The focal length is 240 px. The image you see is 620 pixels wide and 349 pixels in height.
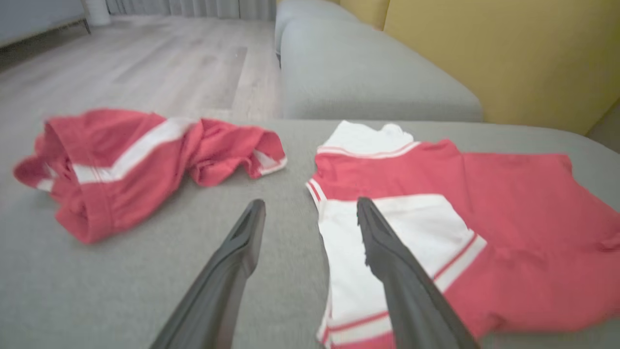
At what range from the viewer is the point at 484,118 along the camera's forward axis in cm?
71.8

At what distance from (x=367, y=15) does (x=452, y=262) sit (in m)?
1.863

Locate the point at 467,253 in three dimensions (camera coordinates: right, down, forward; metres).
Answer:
(0.136, 0.059, 0.200)

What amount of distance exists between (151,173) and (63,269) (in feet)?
0.359

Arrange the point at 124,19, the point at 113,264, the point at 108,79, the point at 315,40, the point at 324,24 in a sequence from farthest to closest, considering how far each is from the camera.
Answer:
the point at 124,19
the point at 108,79
the point at 324,24
the point at 315,40
the point at 113,264

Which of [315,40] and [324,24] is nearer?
[315,40]

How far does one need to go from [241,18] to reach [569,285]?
3871mm

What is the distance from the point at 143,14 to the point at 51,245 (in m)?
3.945

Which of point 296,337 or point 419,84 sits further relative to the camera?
point 419,84

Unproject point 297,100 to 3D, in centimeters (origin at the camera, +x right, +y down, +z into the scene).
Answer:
(-3.3, -23.2, 64.5)

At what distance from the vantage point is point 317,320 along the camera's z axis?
0.589ft

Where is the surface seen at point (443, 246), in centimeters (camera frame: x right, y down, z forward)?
(11.9, 5.5, 20.8)

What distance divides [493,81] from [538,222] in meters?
0.623

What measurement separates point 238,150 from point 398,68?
0.657 m

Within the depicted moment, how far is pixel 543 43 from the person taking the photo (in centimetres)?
55.1

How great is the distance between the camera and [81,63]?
152.6 cm

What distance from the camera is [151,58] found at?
1.687 metres

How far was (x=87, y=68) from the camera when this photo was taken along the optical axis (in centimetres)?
147.8

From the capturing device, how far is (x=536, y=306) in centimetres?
18.7

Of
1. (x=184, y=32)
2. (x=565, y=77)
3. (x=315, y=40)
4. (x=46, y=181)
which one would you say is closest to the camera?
(x=46, y=181)

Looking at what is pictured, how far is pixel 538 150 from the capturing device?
0.399 m

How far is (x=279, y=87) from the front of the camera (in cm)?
148.1

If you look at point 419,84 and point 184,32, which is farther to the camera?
point 184,32
